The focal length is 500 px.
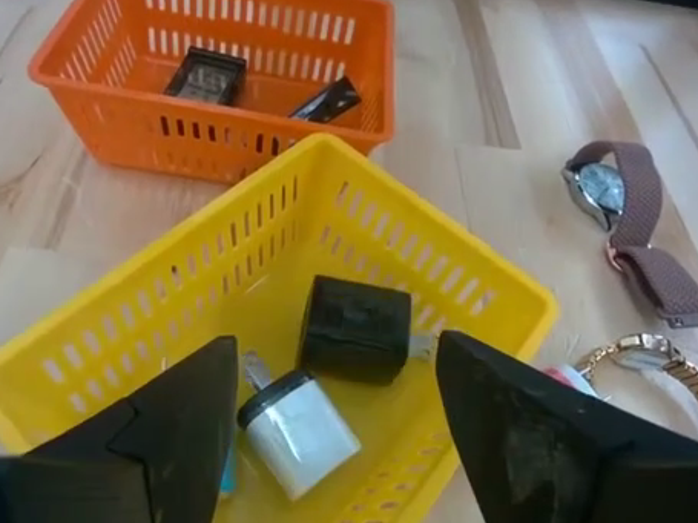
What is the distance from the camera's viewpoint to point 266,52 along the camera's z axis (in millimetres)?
289

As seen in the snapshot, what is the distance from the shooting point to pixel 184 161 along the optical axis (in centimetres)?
23.3

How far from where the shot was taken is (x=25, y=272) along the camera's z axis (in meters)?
0.200

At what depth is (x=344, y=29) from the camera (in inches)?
11.03

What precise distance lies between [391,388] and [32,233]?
17.3 cm

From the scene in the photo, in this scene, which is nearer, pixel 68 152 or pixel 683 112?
pixel 68 152

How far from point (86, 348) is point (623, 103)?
0.374 m

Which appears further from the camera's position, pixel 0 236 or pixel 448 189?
pixel 448 189

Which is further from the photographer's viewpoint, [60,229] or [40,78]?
[60,229]

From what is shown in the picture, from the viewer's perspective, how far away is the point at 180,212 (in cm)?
23.5

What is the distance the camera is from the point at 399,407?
0.660ft

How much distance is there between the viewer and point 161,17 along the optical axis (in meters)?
0.273

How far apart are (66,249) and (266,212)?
95 mm

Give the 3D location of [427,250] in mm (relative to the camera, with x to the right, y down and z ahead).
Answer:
(30, -4, 197)

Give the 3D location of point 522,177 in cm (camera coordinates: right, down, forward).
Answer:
(10.0, -4.9, 30.1)

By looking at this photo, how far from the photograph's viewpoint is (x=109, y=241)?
0.218 meters

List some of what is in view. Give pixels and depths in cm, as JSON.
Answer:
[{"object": "yellow basket", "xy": [464, 266], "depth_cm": 19.0}, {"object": "white plug", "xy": [298, 434], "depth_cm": 15.9}, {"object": "black cube", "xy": [355, 327], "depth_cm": 18.2}]

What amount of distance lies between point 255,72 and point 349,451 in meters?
0.229
